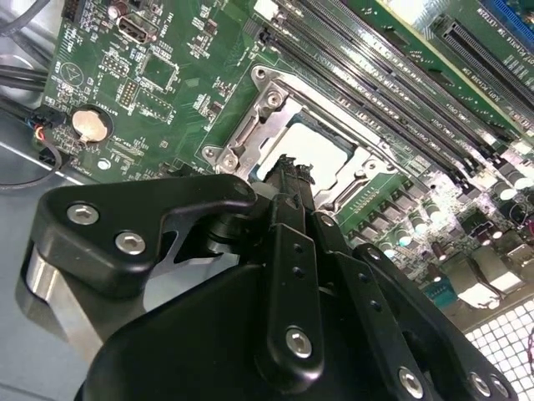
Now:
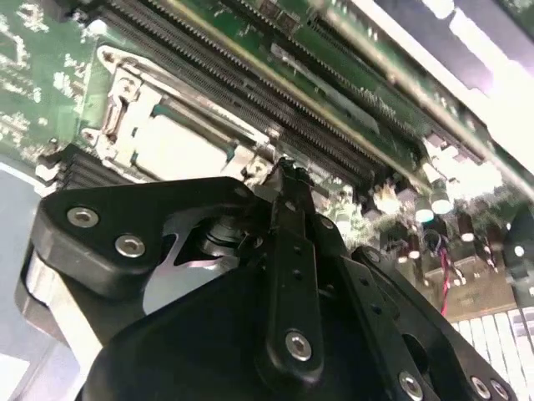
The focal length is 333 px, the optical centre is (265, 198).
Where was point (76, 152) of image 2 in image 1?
[191, 171]
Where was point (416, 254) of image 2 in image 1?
[499, 234]
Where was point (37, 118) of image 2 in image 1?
[160, 141]
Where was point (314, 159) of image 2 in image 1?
[418, 154]
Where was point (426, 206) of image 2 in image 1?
[508, 187]
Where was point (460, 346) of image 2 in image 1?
on the gripper
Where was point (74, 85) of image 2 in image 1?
[213, 105]
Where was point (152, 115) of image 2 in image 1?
[288, 124]
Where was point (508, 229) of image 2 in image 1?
out of view
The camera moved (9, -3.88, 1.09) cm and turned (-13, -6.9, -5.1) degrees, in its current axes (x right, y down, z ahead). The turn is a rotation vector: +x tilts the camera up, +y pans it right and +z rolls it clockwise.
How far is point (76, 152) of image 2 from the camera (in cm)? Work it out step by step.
Same point in image 1: (191, 171)
Lens distortion: small
Without the rotation = (191, 171) rotated by (13, 6.9, 5.1) degrees = (236, 88)
Disparity in x = 236 - 76 = 160 px
Pixels from centre = 236 - 265 = -29 px
Depth = (focal length * move right - pixels from centre * move ahead) / disparity = (333 * 9 - (-29) * 1.09) / 160 = (2997 - (-31.61)) / 160 = 3028.61 / 160 = 18.9 cm
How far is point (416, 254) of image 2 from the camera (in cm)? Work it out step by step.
Same point in image 1: (499, 234)
Lens distortion: small
Without the rotation = (499, 234) rotated by (13, 6.9, 5.1) degrees = (562, 183)
Disparity in x = 562 - 416 = 146 px
Pixels from centre = 562 - 265 = 297 px
Depth = (focal length * move right - pixels from centre * move ahead) / disparity = (333 * 9 - 297 * 1.09) / 146 = (2997 - 323.73) / 146 = 2673.27 / 146 = 18.3 cm
